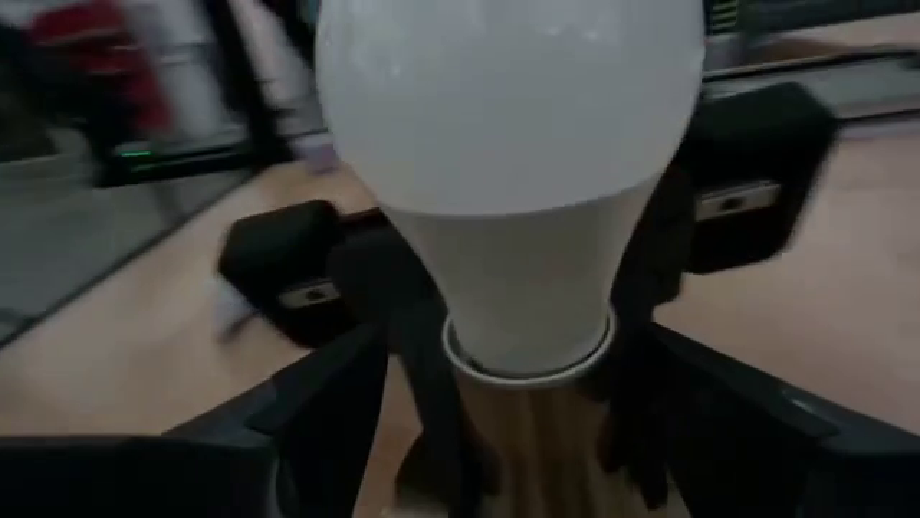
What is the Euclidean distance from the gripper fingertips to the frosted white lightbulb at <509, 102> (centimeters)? 6.4cm
